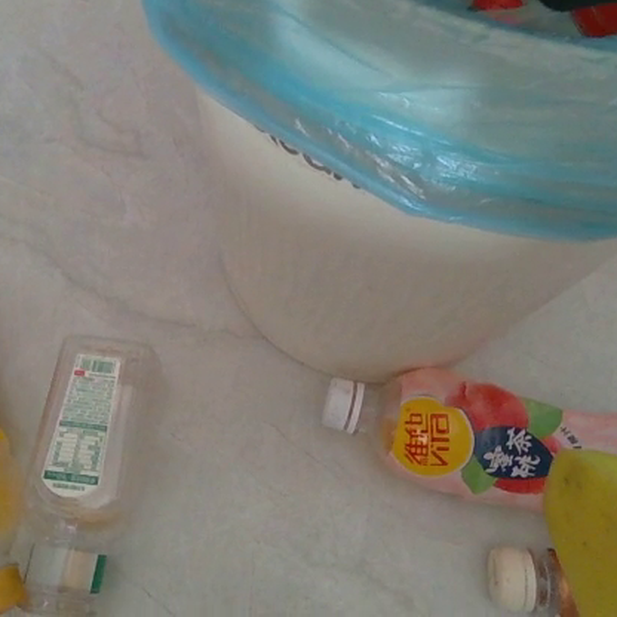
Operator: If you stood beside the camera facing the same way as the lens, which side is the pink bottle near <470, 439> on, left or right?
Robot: right
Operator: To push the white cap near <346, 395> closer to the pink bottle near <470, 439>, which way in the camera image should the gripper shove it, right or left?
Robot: right
